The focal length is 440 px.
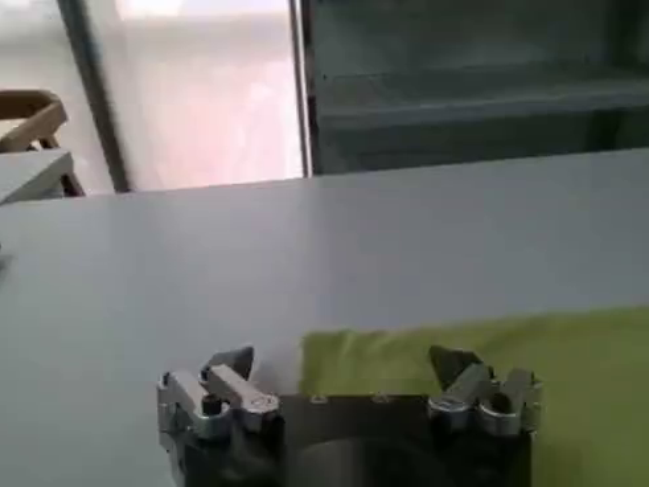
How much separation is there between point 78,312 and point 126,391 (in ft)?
0.286

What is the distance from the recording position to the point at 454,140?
1.369m

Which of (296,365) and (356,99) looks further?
(356,99)

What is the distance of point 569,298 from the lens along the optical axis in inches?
10.26

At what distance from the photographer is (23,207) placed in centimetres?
43.1

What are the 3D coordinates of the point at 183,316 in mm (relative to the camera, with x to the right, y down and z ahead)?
(-87, 45, 265)

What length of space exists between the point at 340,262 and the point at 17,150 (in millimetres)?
1106

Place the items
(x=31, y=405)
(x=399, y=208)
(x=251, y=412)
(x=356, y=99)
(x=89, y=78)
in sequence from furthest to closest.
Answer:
(x=89, y=78)
(x=356, y=99)
(x=399, y=208)
(x=31, y=405)
(x=251, y=412)

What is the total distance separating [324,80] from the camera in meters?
1.272

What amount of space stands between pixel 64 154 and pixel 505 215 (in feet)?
1.871

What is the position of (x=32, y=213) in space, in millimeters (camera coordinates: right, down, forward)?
(-285, -29, 416)

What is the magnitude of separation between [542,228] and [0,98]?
1.659 meters

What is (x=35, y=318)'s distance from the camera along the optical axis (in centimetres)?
27.2

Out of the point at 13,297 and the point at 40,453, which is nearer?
the point at 40,453

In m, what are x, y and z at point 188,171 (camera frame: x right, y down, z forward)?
(-0.507, -0.267, 1.613)

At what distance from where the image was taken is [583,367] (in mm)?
212

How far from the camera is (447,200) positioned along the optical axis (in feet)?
1.276

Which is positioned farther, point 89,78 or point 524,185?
point 89,78

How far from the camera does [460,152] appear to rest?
4.559 feet

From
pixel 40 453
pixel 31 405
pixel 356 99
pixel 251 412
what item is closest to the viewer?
pixel 251 412

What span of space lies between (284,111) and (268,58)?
0.584ft

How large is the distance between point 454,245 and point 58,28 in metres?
1.582

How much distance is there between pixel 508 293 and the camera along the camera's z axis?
268 mm
